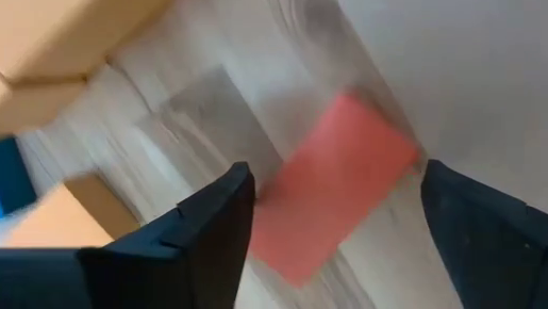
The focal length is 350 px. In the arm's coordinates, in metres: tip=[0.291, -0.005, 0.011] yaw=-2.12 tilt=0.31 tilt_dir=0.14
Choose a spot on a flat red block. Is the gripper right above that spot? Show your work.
Flat red block: pixel (328, 186)
Spot straight below the gripper: (337, 180)
Gap right in the image ≈ -0.003 m
Gap up in the image ≈ -0.002 m
Image right, in the arm's axes = (cos(yaw), sin(yaw)) = (cos(-2.12), sin(-2.12)) = (-0.522, -0.853)
Image up, in the arm's axes = (-sin(yaw), cos(yaw)) = (0.853, -0.522)
Move = gap right · image right + gap up · image up = -0.003 · (-0.522, -0.853) + (-0.002) · (0.853, -0.522) = (0.000, 0.004) m
New position = tip + move = (0.291, -0.005) + (0.000, 0.004) = (0.291, -0.001) m
Length of the move = √(0.000² + 0.004²) = 0.004 m
Lined up (within 0.02 m)? 0.004 < 0.02, so yes
